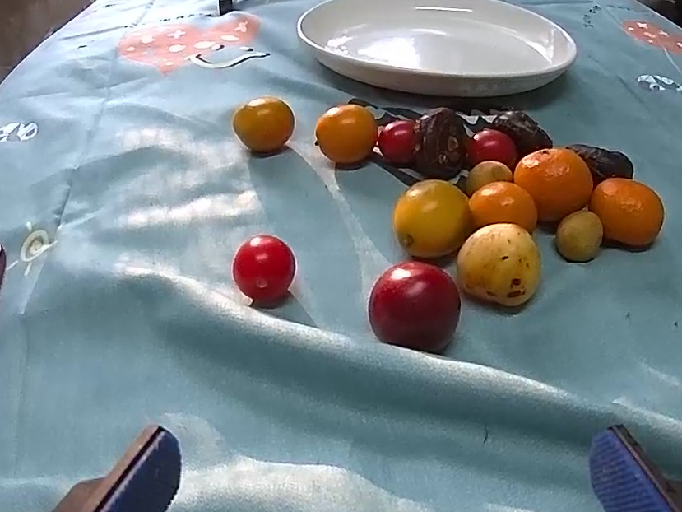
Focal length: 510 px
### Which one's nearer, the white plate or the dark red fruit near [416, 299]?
dark red fruit

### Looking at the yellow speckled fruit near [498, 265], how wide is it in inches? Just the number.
1.5

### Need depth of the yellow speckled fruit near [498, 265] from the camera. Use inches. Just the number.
8.6

